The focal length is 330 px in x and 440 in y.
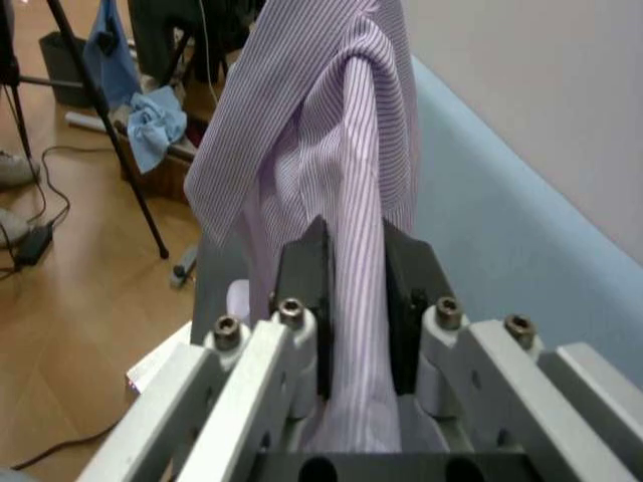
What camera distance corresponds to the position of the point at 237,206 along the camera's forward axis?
0.190 metres

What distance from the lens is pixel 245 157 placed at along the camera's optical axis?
0.597 ft

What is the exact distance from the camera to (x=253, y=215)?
0.625ft

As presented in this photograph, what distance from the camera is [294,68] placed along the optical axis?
16.2 centimetres

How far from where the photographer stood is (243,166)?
0.183 meters

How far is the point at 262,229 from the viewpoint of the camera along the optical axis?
189 mm

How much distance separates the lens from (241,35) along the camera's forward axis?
6.084 feet

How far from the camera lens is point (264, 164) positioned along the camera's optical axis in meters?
0.183

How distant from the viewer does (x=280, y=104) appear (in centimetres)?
16.9

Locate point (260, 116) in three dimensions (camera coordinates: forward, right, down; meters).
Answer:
(0.174, -0.031, -0.051)
